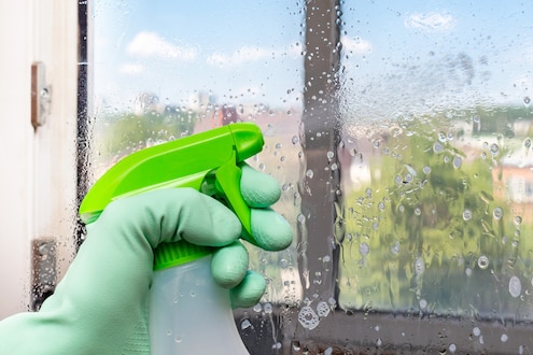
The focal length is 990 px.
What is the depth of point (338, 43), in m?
0.948
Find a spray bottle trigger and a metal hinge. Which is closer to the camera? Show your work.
Spray bottle trigger: pixel (234, 195), depth ≈ 63.4 cm
Metal hinge: pixel (43, 271), depth ≈ 100.9 cm
Depths: 63.4 < 100.9
Answer: spray bottle trigger
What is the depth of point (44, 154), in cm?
102.5
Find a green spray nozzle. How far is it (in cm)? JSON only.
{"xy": [183, 172], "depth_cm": 62.6}
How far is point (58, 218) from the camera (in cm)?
101.8
